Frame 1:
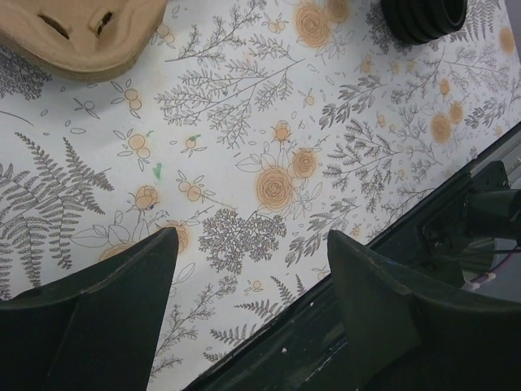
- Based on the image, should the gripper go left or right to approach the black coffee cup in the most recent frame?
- Right
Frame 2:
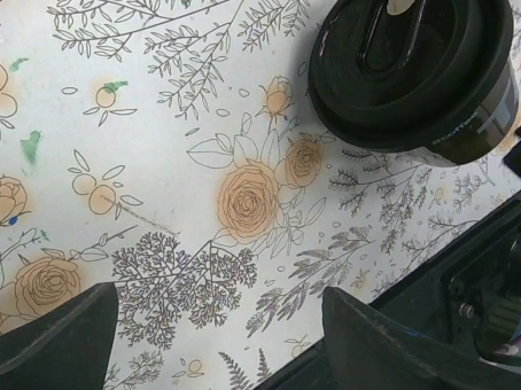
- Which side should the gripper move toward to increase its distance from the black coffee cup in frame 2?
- Left
